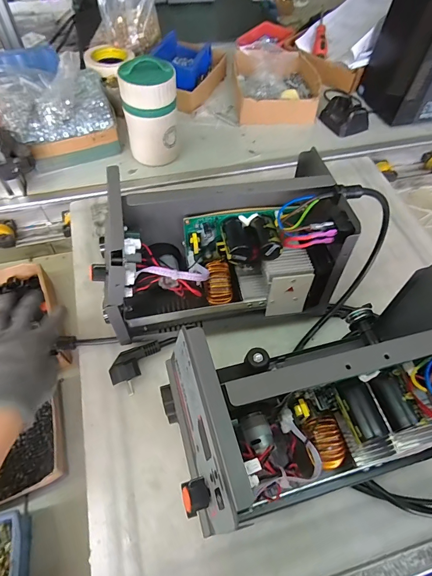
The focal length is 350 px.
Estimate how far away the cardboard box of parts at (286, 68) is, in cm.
80.7
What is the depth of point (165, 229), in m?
0.380
